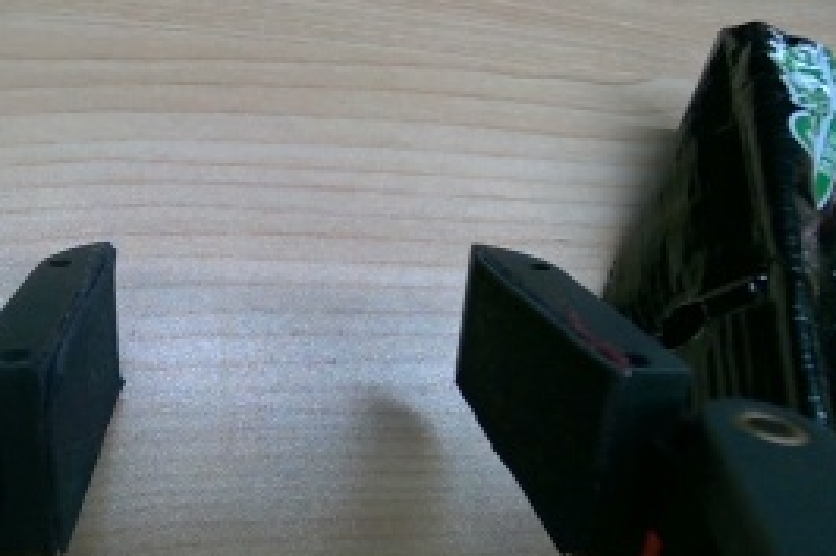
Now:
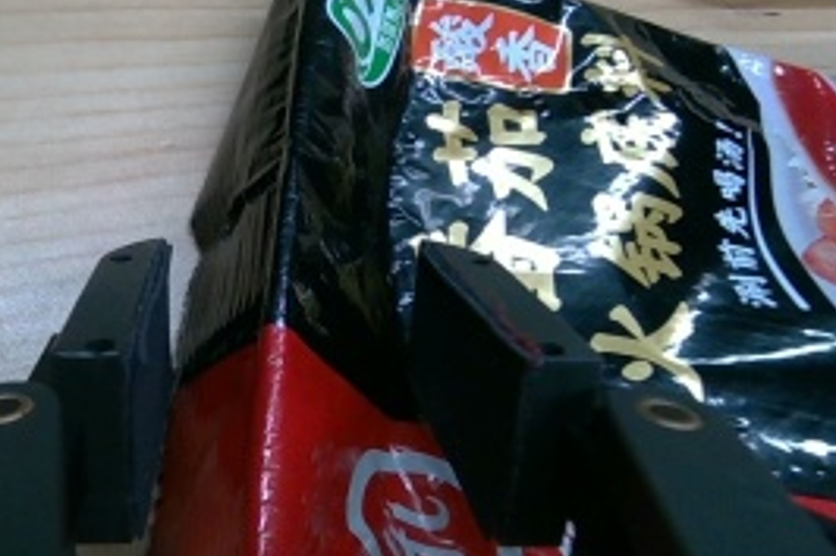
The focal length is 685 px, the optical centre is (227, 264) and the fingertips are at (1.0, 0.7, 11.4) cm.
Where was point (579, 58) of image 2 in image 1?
out of view
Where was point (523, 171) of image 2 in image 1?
out of view
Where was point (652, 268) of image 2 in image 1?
out of view
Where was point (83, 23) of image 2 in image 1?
[471, 109]
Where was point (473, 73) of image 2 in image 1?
out of view
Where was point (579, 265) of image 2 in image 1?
out of view
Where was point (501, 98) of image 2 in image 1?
out of view
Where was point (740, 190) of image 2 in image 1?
out of view
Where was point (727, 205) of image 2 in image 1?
out of view
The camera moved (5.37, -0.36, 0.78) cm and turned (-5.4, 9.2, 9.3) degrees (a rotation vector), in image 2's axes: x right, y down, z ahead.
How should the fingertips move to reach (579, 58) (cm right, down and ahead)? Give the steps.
Match in image 1: out of view, so can't triangulate
Depth by eye ~ 14.0 cm
Right of the camera = (x - centre x) * depth / focal length = (579 - 227) * 14.0 / 685 = 7.2 cm
Down from the camera = (y - centre y) * depth / focal length = (58 - 264) * 14.0 / 685 = -4.2 cm
Offset = (right, down, depth) - fingertips = (7.2, -4.2, 14.0) - (1.0, 0.7, 11.4) = (6.2, -4.9, 2.6) cm
Between the fingers? no
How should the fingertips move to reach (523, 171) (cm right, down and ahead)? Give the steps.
Match in image 1: out of view, so can't triangulate
Depth by eye ~ 12.7 cm
Right of the camera = (x - centre x) * depth / focal length = (523 - 227) * 12.7 / 685 = 5.5 cm
Down from the camera = (y - centre y) * depth / focal length = (171 - 264) * 12.7 / 685 = -1.7 cm
Offset = (right, down, depth) - fingertips = (5.5, -1.7, 12.7) - (1.0, 0.7, 11.4) = (4.5, -2.4, 1.3) cm
Between the fingers? no
